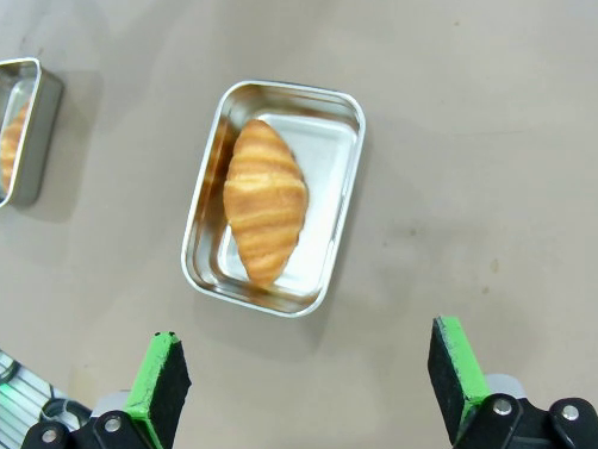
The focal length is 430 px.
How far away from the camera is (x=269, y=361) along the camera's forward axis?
389 mm

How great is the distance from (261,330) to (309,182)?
143 mm

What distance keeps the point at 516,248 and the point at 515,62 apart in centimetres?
17.5

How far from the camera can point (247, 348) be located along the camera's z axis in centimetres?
39.5

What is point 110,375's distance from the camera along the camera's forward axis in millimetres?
428

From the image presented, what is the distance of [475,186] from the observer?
358 millimetres

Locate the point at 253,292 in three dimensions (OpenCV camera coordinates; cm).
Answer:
(-4.1, 6.1, 38.4)

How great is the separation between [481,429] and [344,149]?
324 mm

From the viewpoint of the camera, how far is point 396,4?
38.4 centimetres

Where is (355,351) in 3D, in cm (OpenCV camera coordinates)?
(5.0, 11.3, 37.2)

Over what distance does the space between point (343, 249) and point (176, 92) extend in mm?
238

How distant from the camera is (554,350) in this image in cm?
33.1

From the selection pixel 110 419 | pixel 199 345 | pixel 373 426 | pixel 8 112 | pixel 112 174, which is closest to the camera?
pixel 110 419

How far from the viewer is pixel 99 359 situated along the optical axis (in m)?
0.433

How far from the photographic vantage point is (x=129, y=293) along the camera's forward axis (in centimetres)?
42.8

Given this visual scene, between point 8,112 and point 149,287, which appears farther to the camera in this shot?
point 8,112

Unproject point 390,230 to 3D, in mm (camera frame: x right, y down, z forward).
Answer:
(80, 5, 373)

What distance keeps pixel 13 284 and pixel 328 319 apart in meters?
0.405

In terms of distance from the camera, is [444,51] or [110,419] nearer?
[110,419]

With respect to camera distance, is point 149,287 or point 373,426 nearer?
point 373,426

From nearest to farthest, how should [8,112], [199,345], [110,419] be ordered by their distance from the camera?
[110,419] < [199,345] < [8,112]

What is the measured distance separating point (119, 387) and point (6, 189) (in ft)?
0.926

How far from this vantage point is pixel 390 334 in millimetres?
367
